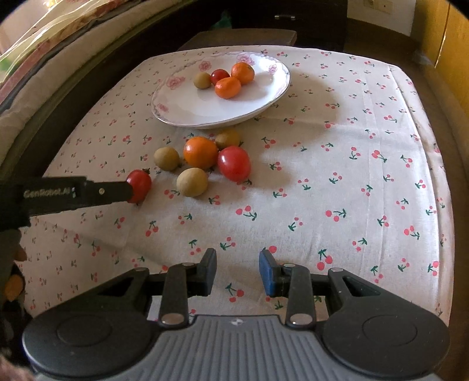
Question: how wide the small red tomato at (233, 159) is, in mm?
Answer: 29 mm.

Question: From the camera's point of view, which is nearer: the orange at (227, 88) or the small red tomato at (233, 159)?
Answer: The small red tomato.

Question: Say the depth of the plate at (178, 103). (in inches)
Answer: 10.9 in.

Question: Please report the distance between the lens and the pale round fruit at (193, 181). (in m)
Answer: 0.197 m.

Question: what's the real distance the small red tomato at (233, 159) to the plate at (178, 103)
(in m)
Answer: 0.151 m.

